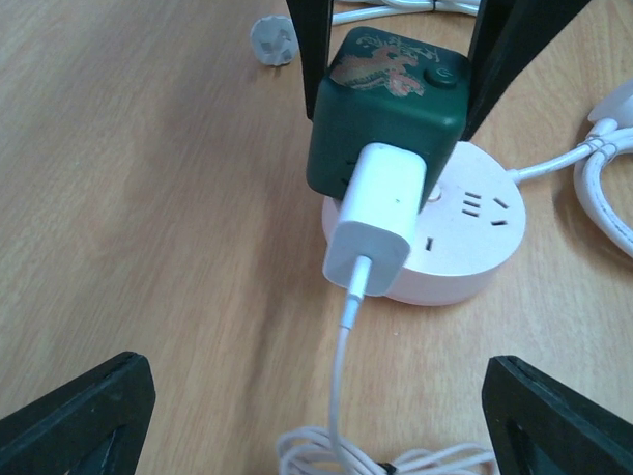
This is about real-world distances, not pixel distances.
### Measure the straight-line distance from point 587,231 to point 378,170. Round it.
Estimated: 16 cm.

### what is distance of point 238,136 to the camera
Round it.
It's roughly 27 cm from the lens.

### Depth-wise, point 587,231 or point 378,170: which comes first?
Closer: point 378,170

